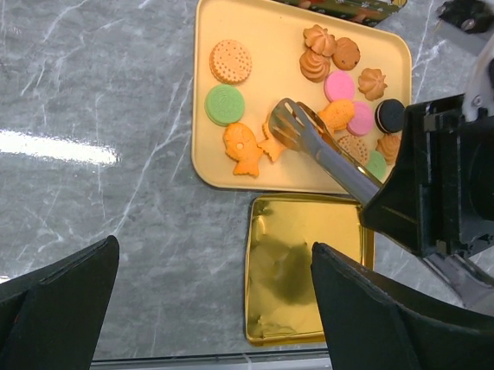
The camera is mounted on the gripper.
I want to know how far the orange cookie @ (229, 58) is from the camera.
371 millimetres
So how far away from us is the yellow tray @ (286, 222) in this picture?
407 millimetres
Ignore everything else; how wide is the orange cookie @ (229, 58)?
48 millimetres
